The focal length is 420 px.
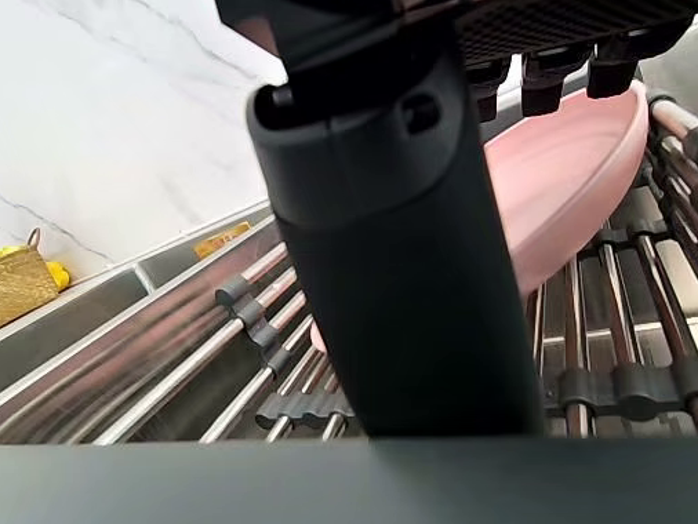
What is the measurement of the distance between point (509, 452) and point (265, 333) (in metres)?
0.17

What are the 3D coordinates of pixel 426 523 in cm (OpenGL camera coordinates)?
(0.9, -2.9, -4.8)

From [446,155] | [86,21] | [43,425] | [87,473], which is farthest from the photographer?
[86,21]

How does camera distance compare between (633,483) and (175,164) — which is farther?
(175,164)

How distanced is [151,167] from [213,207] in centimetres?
9.4

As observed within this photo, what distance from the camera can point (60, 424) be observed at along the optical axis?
17.7 centimetres

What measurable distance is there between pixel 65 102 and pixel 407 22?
62.7cm

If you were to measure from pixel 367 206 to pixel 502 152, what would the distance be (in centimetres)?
25.8

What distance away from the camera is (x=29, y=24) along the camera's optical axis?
0.49 meters

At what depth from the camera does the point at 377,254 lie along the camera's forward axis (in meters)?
0.05

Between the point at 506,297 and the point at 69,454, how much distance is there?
0.246ft

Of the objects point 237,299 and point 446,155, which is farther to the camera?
point 237,299

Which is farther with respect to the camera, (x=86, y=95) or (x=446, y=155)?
(x=86, y=95)

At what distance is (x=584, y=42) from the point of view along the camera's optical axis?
0.275ft

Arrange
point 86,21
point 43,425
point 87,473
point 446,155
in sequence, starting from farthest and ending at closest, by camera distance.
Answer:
1. point 86,21
2. point 43,425
3. point 87,473
4. point 446,155

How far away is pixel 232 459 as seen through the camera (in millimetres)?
62

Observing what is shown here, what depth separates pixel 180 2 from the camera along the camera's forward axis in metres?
0.45

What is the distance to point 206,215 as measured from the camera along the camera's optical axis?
54.6cm

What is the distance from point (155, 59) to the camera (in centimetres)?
48.2

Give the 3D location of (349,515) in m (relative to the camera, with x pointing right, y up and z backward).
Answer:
(0.000, -0.030, -0.051)

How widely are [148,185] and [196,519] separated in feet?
1.85

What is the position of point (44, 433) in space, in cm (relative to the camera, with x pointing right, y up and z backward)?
(-12.3, -6.9, -17.2)

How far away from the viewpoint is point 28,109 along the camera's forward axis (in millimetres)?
537
